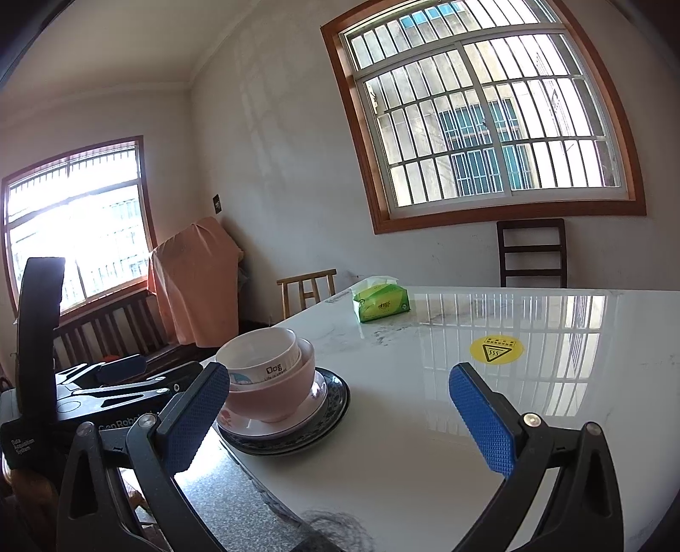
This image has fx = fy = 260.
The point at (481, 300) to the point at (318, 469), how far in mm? 545 mm
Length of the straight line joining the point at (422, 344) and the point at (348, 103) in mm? 1436 mm
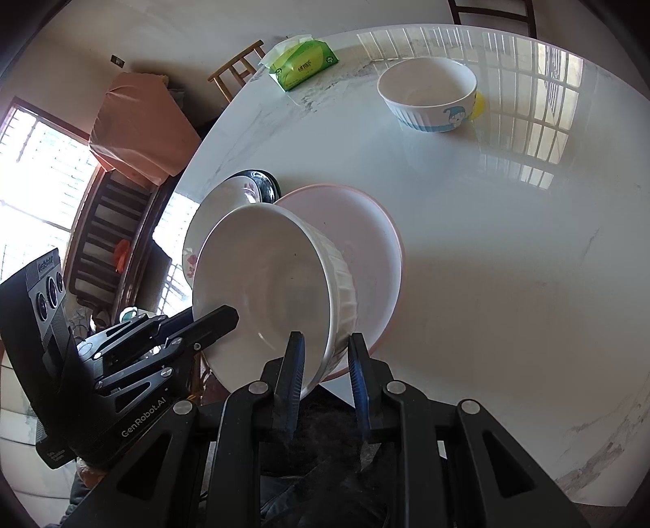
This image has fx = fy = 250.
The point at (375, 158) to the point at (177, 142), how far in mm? 2155 mm
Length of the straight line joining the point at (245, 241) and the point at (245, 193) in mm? 200 mm
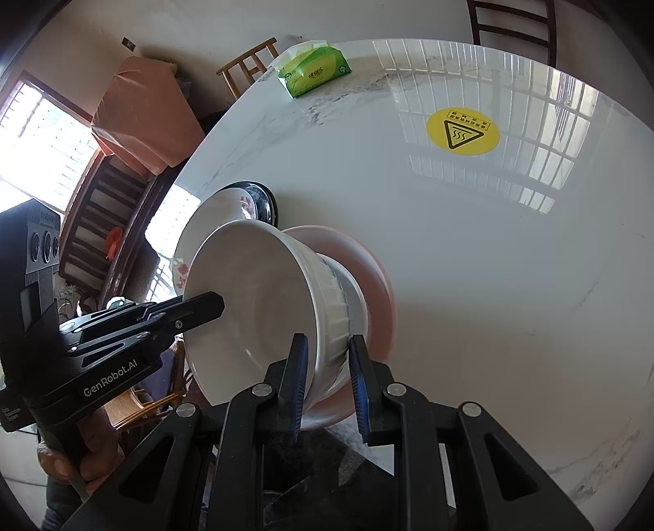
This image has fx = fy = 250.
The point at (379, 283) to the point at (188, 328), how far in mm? 123 mm
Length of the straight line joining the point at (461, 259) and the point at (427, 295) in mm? 47 mm
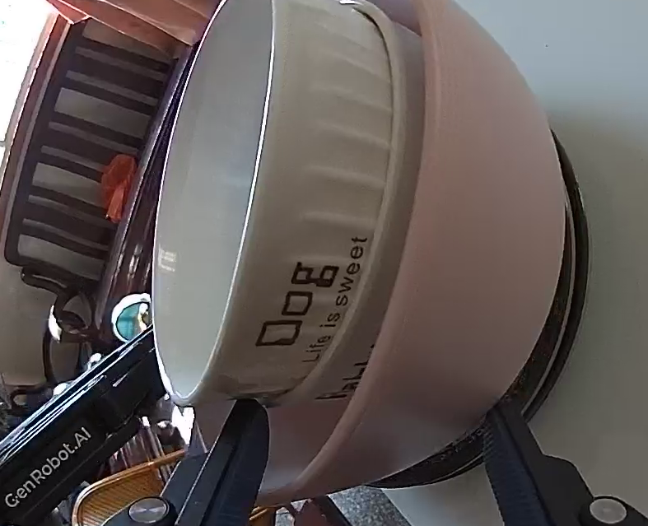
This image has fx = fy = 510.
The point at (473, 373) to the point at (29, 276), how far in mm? 2847 mm
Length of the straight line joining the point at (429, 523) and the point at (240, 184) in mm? 175 mm
